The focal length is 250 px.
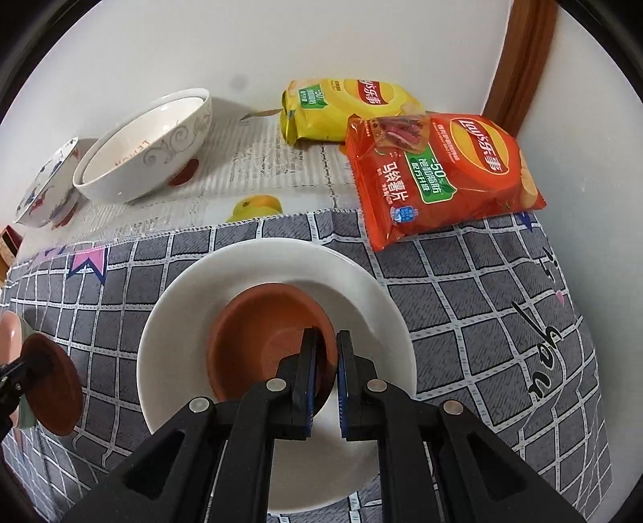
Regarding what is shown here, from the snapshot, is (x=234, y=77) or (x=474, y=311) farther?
(x=234, y=77)

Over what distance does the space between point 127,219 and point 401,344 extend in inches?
10.67

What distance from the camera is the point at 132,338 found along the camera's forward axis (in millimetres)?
142

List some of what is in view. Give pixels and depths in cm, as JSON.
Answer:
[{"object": "white bowl", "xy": [257, 269], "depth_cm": 11.9}]

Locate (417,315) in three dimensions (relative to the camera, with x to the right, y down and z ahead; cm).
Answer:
(5.8, 2.6, 15.1)

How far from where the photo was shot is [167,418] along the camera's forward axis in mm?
80

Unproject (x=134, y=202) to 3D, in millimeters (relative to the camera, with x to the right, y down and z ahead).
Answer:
(-216, -80, 208)

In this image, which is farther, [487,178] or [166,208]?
[166,208]

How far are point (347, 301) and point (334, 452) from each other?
7.4 cm

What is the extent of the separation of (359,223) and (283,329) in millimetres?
107

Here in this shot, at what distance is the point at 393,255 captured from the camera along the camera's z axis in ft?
0.585

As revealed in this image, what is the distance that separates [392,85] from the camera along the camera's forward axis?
231 millimetres

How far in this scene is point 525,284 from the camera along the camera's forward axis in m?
0.164

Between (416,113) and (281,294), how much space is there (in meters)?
0.254

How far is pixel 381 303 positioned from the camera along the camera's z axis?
10.3 cm

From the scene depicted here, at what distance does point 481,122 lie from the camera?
16.7 centimetres

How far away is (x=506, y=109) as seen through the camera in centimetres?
26.7

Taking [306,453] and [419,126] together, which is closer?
[306,453]
